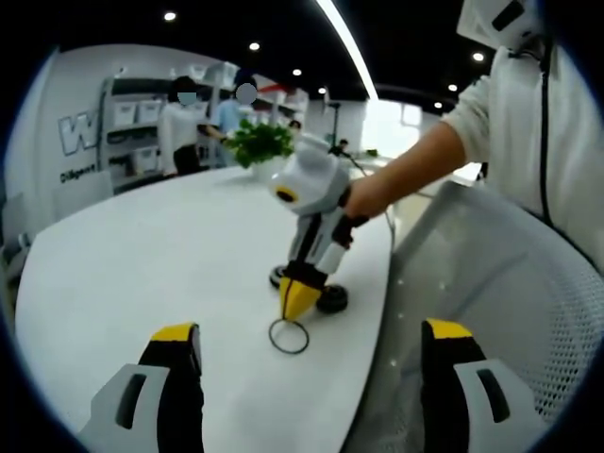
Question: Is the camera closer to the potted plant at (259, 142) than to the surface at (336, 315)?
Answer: no

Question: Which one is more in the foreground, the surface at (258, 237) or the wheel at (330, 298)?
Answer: wheel at (330, 298)

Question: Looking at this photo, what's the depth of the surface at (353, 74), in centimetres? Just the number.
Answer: 351.4

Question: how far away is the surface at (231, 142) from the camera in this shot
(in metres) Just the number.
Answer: 0.810

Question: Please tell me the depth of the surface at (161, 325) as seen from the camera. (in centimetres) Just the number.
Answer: 17.3

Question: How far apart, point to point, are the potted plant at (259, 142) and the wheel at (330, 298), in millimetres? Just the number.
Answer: 797

